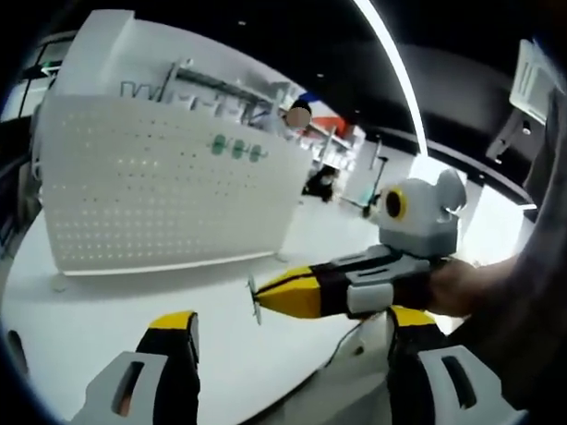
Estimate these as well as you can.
> Does the gap between the lens and the point at (319, 85) exceed 2.1 metres? Return a boolean.
True
> Can you measure the point at (291, 321) to the point at (423, 331) (meters)? Digits only.
0.39
> Tell me the distance from the viewpoint to the point at (368, 374). (in meters) Digits only.
0.27
> Compute the depth of the point at (291, 321) in camera coordinates. (in meters) Digits only.
0.40
> I'd like the distance from the camera to the point at (389, 167). (in meters) Digits only.
4.90
> Which is farther from the spot the photo was taken from, the point at (423, 331) or the point at (365, 153)?
point at (365, 153)
> Q: distance between the point at (365, 153) and the point at (389, 167) (meters)? Digits only.
0.81
> I'd like the distance from the camera to the point at (208, 110). (in meters) Digits only.
1.95
